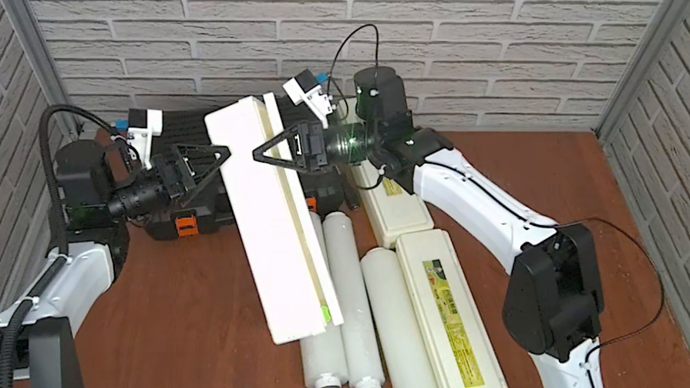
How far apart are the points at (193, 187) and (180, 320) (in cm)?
32.7
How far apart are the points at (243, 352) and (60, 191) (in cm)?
41.0
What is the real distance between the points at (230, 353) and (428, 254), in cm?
36.7
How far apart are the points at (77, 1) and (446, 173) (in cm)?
77.3
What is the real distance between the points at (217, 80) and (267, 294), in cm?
57.0
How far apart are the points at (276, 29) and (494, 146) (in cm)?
53.1
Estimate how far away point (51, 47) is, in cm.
111.0
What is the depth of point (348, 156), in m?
0.784
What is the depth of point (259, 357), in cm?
90.3
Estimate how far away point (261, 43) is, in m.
1.117
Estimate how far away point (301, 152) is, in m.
0.749
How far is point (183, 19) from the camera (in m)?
1.072
